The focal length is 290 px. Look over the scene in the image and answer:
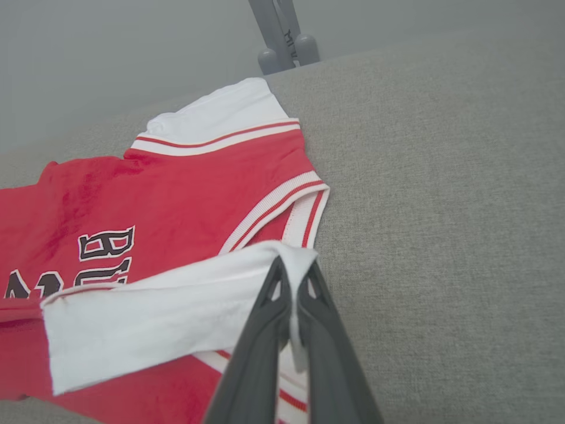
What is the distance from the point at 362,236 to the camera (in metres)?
0.18

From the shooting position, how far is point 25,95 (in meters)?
0.66

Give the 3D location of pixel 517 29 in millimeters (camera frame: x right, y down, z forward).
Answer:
(202, -158, 236)

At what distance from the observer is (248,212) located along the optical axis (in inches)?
8.02

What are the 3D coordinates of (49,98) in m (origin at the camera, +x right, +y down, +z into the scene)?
(-0.540, -0.264, 0.668)

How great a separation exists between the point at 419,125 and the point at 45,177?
13.35 inches

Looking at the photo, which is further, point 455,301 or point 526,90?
point 526,90

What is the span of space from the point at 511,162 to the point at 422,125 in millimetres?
62

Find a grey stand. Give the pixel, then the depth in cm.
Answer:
[281, 35], 54.6 cm

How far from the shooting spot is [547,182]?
6.35 inches

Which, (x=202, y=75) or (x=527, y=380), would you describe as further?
(x=202, y=75)

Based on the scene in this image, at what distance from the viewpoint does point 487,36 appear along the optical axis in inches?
9.52

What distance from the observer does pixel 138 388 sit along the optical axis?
0.17 m

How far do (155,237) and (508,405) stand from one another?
229 millimetres

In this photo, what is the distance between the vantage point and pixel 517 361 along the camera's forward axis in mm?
128

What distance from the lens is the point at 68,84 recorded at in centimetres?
63.8

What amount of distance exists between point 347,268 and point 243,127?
0.15 metres

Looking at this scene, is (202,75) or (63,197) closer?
(63,197)
